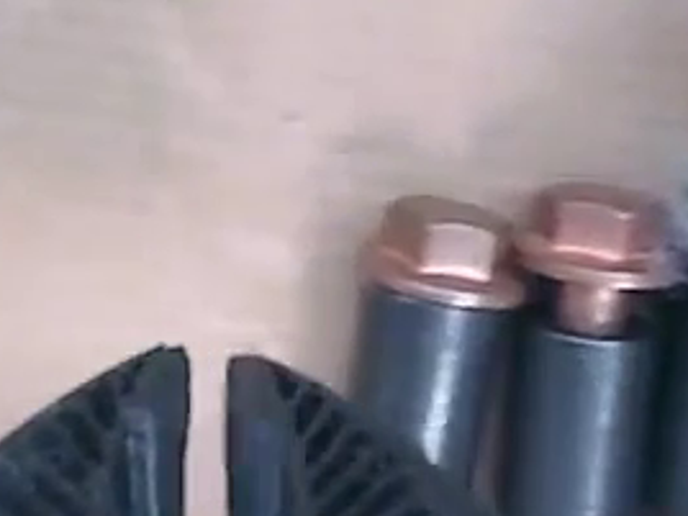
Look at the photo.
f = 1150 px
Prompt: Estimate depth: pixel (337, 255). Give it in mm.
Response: ~163 mm

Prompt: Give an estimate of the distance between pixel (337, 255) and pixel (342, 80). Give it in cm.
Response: ~2.4 cm

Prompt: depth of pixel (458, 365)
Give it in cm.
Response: ~15.0 cm

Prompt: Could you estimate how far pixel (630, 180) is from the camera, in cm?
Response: ~15.8 cm

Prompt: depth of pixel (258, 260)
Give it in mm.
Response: ~164 mm

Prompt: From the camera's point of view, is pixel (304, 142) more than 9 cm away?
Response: Yes

